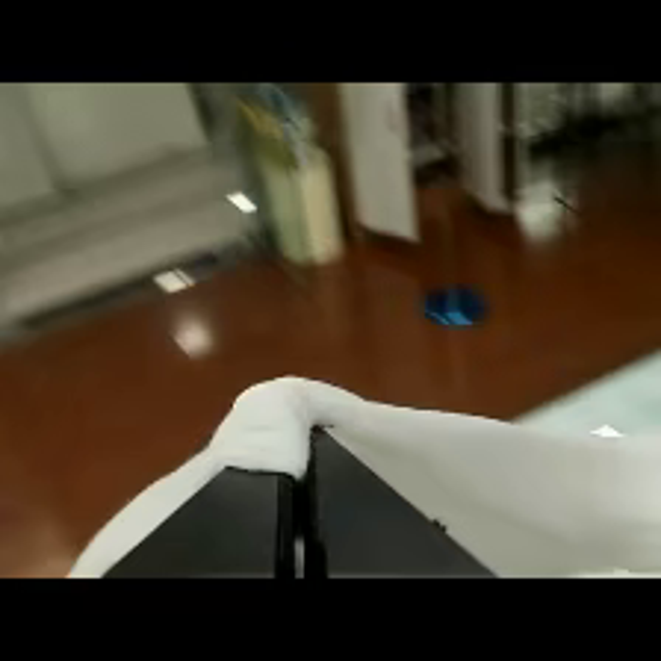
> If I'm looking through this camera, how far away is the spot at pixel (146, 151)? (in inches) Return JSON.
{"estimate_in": 83.5}
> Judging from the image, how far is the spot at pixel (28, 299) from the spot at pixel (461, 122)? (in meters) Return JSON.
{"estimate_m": 1.505}
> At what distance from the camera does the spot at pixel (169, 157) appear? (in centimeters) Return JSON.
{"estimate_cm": 215.8}
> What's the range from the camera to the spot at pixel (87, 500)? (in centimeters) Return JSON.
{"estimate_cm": 162.5}
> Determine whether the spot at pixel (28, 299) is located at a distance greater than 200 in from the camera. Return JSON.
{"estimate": false}
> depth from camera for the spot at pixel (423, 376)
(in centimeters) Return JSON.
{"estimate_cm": 178.3}
